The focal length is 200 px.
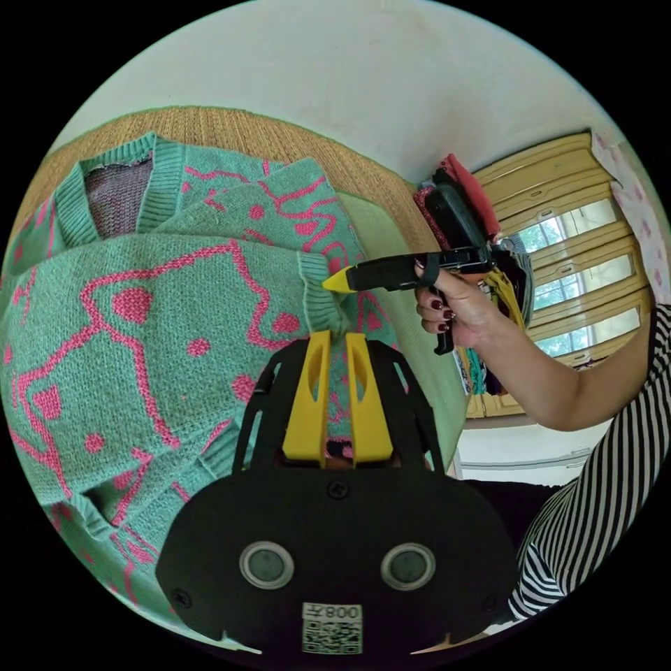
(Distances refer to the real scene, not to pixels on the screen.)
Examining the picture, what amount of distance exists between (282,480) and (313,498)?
0.011 metres

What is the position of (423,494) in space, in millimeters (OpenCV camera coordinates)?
(25, 44, 44)

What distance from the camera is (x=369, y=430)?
69mm

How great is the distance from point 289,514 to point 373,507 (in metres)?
0.023

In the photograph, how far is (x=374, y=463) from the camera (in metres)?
0.061

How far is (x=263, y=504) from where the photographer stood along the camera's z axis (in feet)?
0.136

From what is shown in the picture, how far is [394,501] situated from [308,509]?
24 millimetres

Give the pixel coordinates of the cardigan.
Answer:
(140, 335)

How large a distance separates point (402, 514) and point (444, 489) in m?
0.016

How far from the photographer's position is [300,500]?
44 mm

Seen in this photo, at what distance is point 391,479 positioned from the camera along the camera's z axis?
4.8 cm

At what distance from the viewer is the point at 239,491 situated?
4.4cm

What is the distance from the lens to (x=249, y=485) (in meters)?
0.046

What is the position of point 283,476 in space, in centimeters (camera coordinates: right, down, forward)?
(-1.6, 4.0, 4.9)

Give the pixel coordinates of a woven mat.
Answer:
(231,128)

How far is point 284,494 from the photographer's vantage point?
4.5cm
